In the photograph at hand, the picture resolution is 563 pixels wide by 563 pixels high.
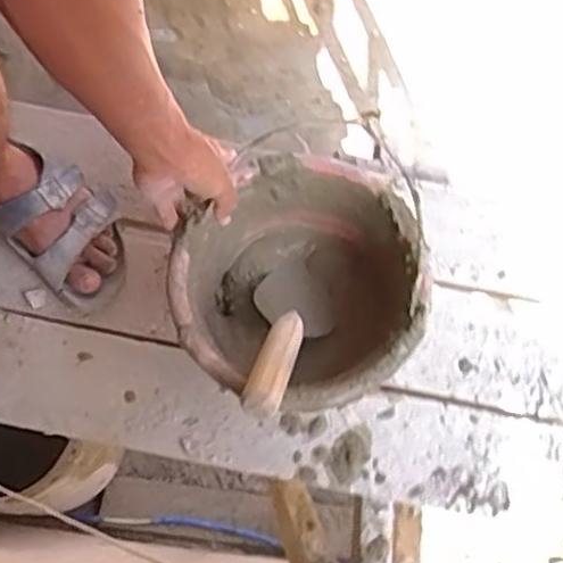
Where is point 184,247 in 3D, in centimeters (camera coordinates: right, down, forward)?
(-9.2, -3.2, 71.1)

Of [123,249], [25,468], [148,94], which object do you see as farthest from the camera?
[25,468]

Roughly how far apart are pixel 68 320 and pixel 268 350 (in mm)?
301

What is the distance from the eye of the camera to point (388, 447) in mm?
825

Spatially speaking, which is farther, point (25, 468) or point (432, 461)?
point (25, 468)

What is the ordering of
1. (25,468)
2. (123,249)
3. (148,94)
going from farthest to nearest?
(25,468)
(123,249)
(148,94)

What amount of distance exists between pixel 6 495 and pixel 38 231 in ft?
4.025

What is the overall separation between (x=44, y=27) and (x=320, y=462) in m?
0.542

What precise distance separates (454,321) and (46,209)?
0.484 metres

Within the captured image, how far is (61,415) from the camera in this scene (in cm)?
81.3

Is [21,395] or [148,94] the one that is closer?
[148,94]

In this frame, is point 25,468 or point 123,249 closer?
point 123,249

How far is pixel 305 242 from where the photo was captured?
33.38 inches

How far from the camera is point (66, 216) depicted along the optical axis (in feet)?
2.765

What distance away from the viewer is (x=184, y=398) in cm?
82.5

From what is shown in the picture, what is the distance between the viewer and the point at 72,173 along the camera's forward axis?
0.857 meters

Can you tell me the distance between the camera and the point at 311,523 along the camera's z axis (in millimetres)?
961

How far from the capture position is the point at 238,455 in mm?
817

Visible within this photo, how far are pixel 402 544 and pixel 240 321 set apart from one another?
379 millimetres

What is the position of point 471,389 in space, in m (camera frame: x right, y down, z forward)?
(0.221, 0.126, 0.859)

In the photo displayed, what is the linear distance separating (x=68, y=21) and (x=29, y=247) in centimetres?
45.5

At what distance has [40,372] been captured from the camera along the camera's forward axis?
827 mm

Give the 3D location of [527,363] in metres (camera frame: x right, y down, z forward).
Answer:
(0.287, 0.096, 0.863)
